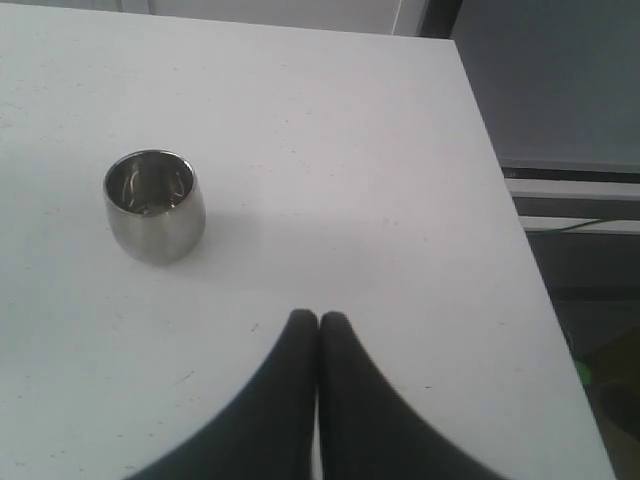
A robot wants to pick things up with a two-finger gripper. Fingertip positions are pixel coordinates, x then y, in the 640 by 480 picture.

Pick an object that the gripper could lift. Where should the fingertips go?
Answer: [[95, 218], [211, 193]]

